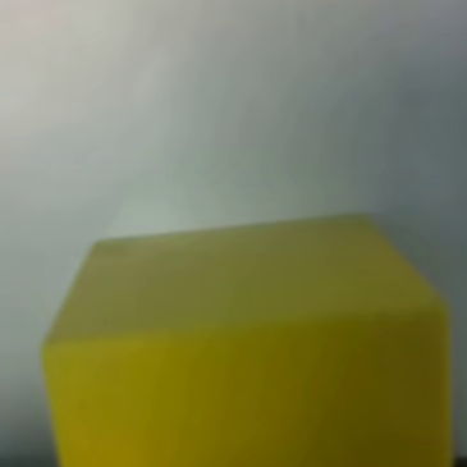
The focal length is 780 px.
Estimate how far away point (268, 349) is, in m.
0.083
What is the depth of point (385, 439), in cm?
8.6
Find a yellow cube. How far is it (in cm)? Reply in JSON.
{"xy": [247, 378], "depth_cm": 8.4}
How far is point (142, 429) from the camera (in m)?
0.085
